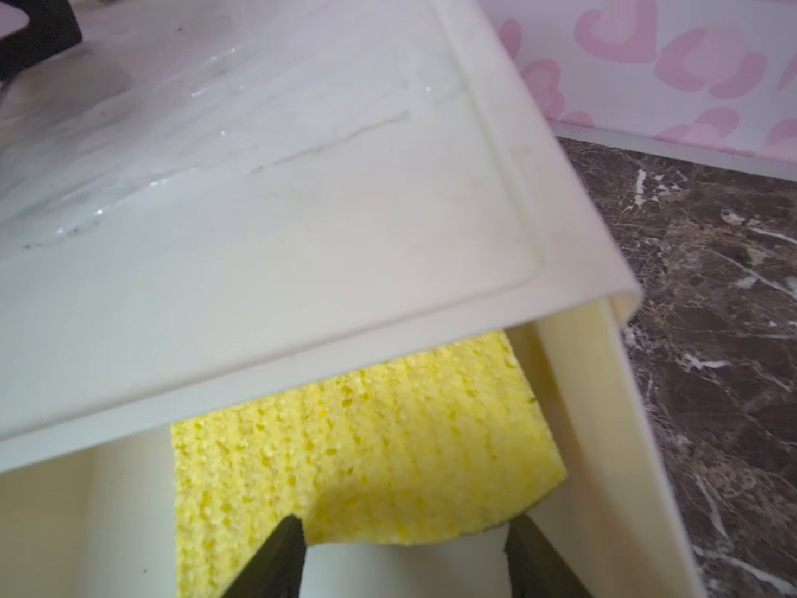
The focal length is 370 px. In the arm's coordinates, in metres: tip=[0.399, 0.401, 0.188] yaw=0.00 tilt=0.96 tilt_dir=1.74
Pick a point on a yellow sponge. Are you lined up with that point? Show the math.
Yellow sponge: at (407, 451)
Going straight down, the gripper lands at: (404, 535)
Error right in the picture ~ 0.001 m
Error up in the picture ~ 0.020 m
Picture right, in the arm's axes = (cos(yaw), sin(yaw)) = (cos(0.00), sin(0.00)) = (1.000, 0.000)
Picture up, in the arm's axes = (-sin(yaw), cos(yaw)) = (0.000, 1.000)
Move = error right * picture right + error up * picture up = 0.001 * (1.000, 0.000) + 0.020 * (0.000, 1.000) = (0.001, 0.020) m
Goal = tip + move = (0.399, 0.401) + (0.001, 0.020) = (0.400, 0.421) m
Distance to move = sqrt(0.001**2 + 0.020**2) = 0.02002 m
Lined up (within 0.02 m)? 0.02002 >= 0.02, so no
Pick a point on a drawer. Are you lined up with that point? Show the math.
Drawer: at (31, 559)
Going straight down, the gripper lands at: (404, 535)
Error right in the picture ~ -0.115 m
Error up in the picture ~ -0.007 m
Picture right, in the arm's axes = (cos(yaw), sin(yaw)) = (cos(0.00), sin(0.00)) = (1.000, 0.000)
Picture up, in the arm's axes = (-sin(yaw), cos(yaw)) = (0.000, 1.000)
Move = error right * picture right + error up * picture up = -0.115 * (1.000, 0.000) + (-0.007) * (0.000, 1.000) = (-0.115, -0.007) m
Goal = tip + move = (0.399, 0.401) + (-0.115, -0.007) = (0.284, 0.394) m
Distance to move = sqrt((-0.115)**2 + (-0.007)**2) = 0.115 m
Lined up (within 0.02 m)? 0.115 >= 0.02, so no
